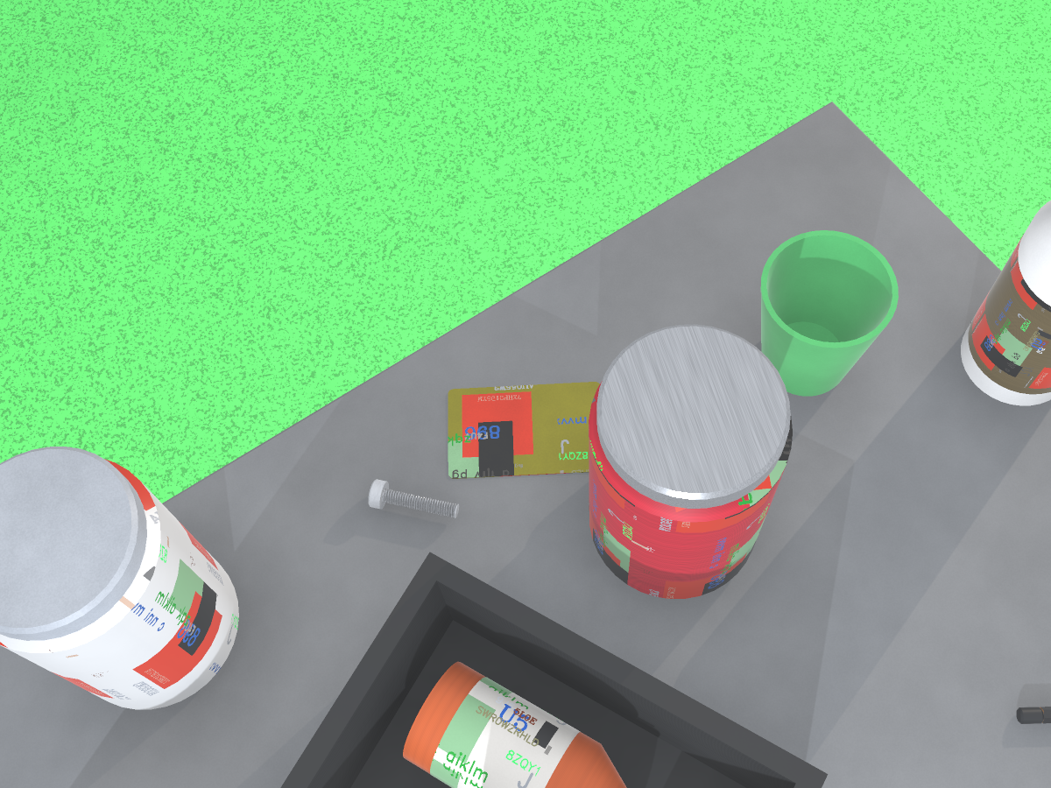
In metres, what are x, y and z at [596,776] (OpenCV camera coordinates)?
(0.032, 0.171, 0.536)

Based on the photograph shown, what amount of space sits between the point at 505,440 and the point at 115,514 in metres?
0.23

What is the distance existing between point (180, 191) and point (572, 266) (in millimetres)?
1242

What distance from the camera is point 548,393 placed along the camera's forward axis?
2.201ft

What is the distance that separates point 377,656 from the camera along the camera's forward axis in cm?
53.8

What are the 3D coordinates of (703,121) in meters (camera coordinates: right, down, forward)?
(0.269, -0.411, 1.805)

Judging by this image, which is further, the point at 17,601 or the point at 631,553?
the point at 631,553

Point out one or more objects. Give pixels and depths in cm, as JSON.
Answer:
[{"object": "bolt", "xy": [408, 500], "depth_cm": 63.7}, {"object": "cup", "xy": [823, 307], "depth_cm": 66.4}]

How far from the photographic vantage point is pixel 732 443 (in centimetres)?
49.6

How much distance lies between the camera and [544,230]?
1737mm

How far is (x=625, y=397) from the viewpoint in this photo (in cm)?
50.8

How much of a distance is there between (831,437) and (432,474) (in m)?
0.22

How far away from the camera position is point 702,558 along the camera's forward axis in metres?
0.55

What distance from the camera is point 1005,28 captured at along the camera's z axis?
1.85 m

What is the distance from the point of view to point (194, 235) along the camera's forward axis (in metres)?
1.76

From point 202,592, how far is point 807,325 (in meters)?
0.36

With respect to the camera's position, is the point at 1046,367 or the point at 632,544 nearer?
the point at 632,544

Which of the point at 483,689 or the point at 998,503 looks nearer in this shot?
the point at 483,689
